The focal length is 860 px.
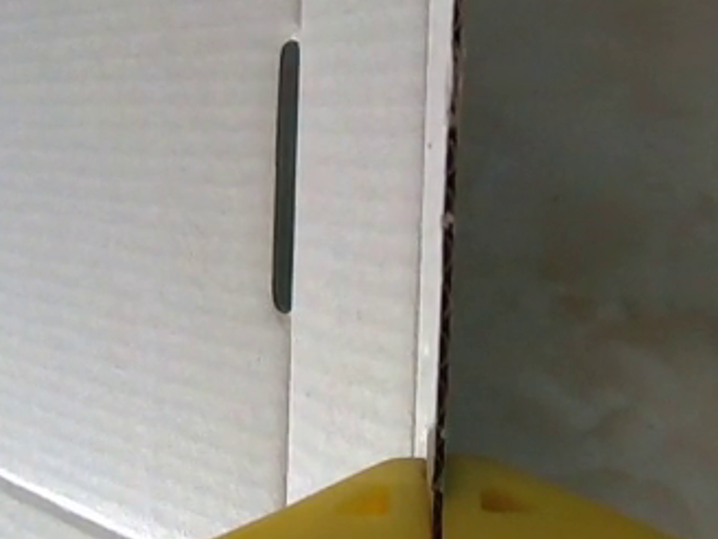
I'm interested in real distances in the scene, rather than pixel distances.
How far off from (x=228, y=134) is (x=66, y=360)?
5.8cm

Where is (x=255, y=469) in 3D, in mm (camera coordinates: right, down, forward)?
(-15, 29, 131)

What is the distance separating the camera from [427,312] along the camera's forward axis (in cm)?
10.1

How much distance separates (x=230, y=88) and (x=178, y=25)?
1.6cm

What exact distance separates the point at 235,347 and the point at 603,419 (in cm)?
8.0

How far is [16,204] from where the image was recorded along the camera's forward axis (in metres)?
0.17

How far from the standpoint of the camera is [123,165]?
147 mm

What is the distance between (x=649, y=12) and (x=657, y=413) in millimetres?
82

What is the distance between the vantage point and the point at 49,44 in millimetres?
159

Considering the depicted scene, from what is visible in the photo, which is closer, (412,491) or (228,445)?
(412,491)

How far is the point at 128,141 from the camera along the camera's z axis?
0.15m

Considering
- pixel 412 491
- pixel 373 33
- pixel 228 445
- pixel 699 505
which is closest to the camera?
pixel 412 491

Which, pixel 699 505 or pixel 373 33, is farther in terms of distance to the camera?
pixel 699 505

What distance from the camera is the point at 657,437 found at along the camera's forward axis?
0.547ft

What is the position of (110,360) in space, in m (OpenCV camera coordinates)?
(-0.042, 0.015, 0.152)

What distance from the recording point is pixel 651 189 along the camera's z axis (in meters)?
0.17

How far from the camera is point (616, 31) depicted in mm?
175

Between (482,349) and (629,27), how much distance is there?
7.5 centimetres

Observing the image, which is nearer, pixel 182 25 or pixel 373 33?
pixel 373 33

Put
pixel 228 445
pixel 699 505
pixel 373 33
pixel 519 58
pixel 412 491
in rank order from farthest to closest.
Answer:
pixel 519 58 → pixel 699 505 → pixel 228 445 → pixel 373 33 → pixel 412 491

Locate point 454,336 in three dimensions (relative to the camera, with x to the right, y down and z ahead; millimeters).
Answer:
(21, 14, 187)

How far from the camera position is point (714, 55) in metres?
0.17

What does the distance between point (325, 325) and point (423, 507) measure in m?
0.04
